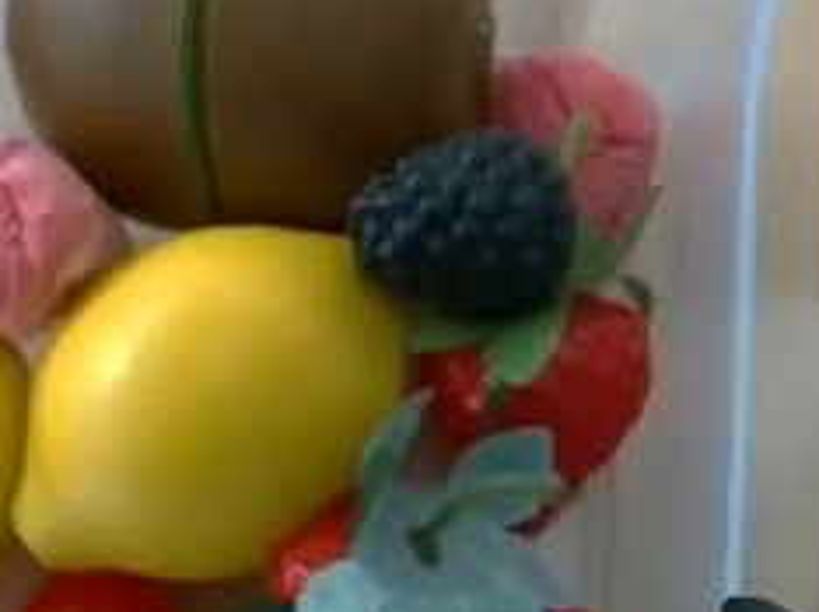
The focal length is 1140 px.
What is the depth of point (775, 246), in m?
0.174
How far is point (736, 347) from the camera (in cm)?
17.1
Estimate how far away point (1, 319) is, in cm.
13.8
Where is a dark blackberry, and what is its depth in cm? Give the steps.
Location: (463, 218)
Endpoints: (361, 267), (573, 197)
Size in the image = √((573 - 361)² + (267 - 197)²) = 223 px
Real size ≈ 2.7 cm
Distance = focal length × real size / size in the image = 1140 × 2.7 / 223 = 13.8 cm
